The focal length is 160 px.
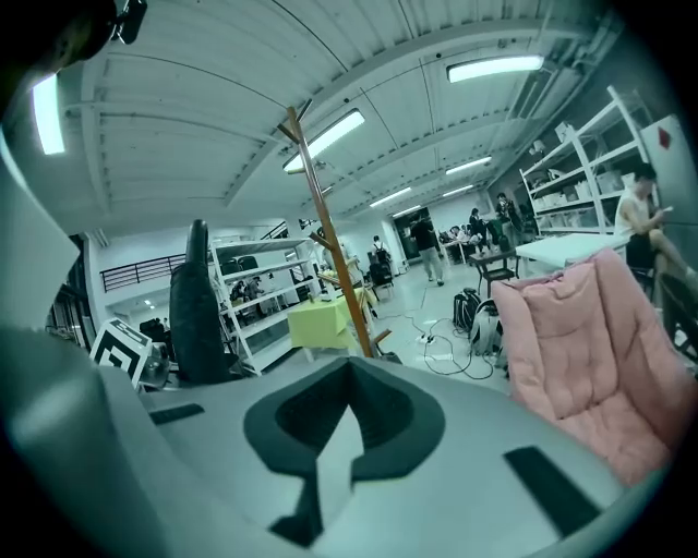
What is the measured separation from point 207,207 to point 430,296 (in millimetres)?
4158

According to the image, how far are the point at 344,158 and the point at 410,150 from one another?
1.202 m

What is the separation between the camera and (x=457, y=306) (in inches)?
61.63

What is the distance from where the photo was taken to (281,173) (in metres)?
2.323

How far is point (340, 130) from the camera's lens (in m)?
1.387

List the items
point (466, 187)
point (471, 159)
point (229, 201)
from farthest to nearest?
point (466, 187) > point (471, 159) > point (229, 201)

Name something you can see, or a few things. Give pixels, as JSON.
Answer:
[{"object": "umbrella", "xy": [196, 305]}, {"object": "coat rack", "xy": [327, 241]}]

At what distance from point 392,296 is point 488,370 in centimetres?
278.1

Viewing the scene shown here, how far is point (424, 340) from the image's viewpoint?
1.624m

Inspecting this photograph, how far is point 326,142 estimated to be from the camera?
1.517 m

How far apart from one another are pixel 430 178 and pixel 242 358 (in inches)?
227.20

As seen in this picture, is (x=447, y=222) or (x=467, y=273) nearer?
(x=467, y=273)

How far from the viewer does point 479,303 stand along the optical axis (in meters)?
1.408

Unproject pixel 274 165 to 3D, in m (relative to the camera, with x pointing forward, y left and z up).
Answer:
(2.041, 1.125, 1.652)

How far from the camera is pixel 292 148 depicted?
181.1 centimetres

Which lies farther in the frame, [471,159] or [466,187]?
[466,187]

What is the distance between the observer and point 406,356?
149.9cm

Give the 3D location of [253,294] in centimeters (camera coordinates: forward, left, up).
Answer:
(478.0, 307.1, -58.5)
